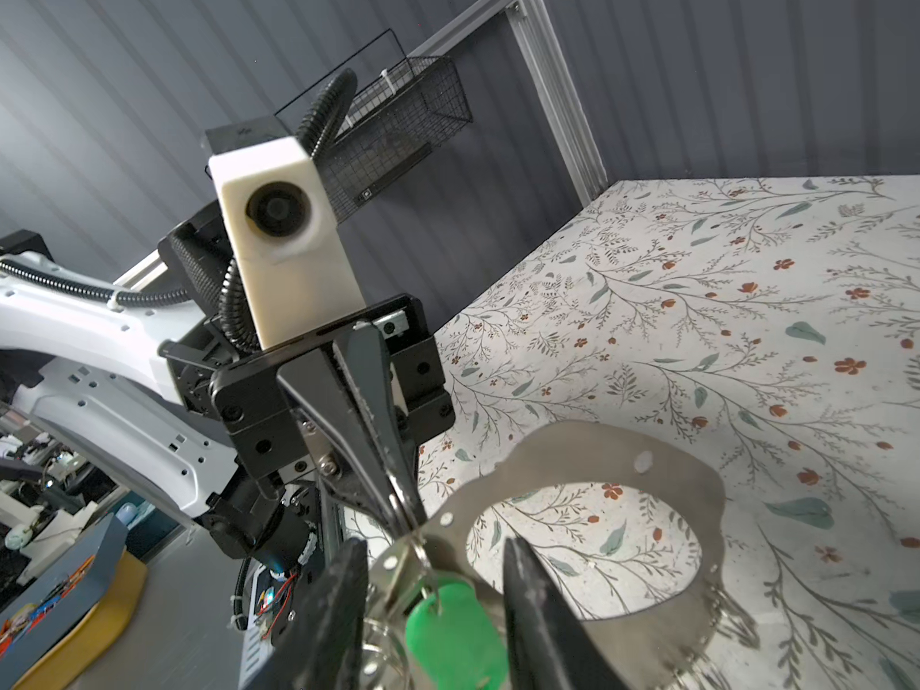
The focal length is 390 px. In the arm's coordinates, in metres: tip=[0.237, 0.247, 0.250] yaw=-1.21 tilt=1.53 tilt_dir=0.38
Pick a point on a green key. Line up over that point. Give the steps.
Green key: pixel (453, 640)
Spot straight below the gripper: (469, 599)
Error right in the image ≈ -0.008 m
Error up in the image ≈ -0.004 m
Image right, in the arm's axes = (cos(yaw), sin(yaw)) = (cos(-1.21), sin(-1.21)) = (0.353, -0.936)
Image up, in the arm's axes = (-sin(yaw), cos(yaw)) = (0.936, 0.353)
Move = error right × image right + error up × image up = -0.008 × (0.353, -0.936) + (-0.004) × (0.936, 0.353) = (-0.007, 0.006) m
Goal = tip + move = (0.237, 0.247) + (-0.007, 0.006) = (0.230, 0.253) m
Distance to move = √((-0.007)² + 0.006²) = 0.009 m
Lined up already (within 0.02 m)? 0.009 < 0.02, so yes
